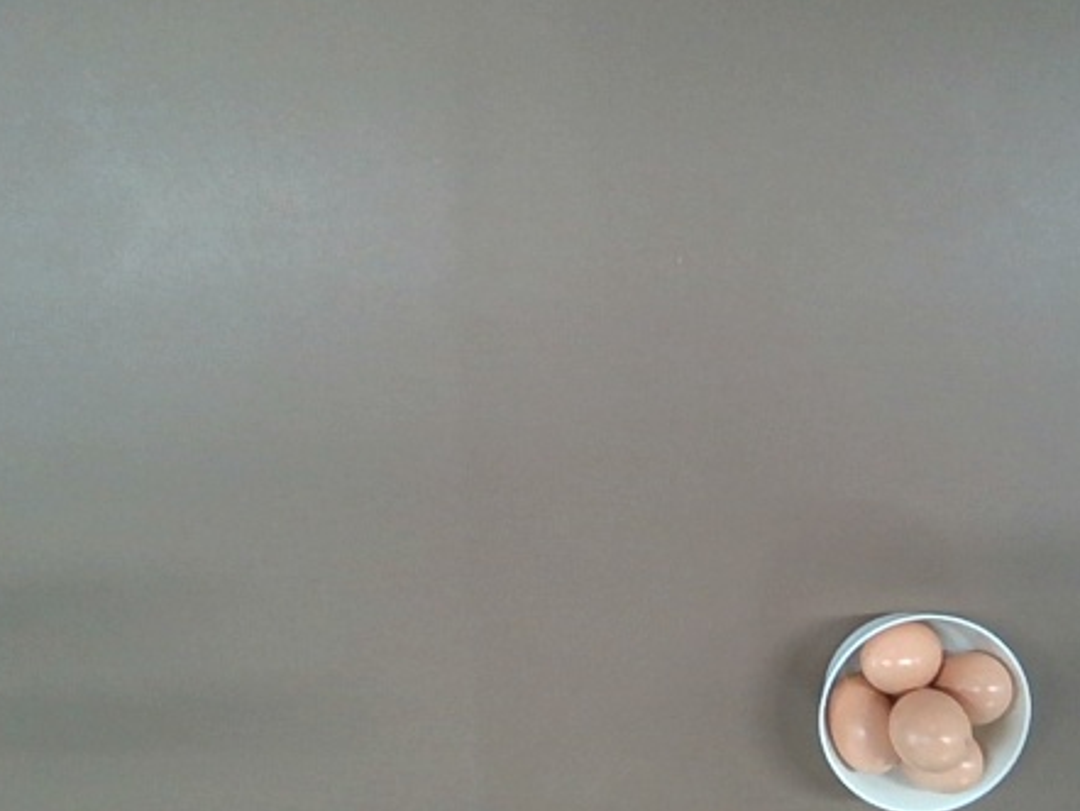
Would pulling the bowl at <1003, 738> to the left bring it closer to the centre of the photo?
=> yes
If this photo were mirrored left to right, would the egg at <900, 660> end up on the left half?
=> yes
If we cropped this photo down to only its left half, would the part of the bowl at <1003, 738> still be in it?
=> no
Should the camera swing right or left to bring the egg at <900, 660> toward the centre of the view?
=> right
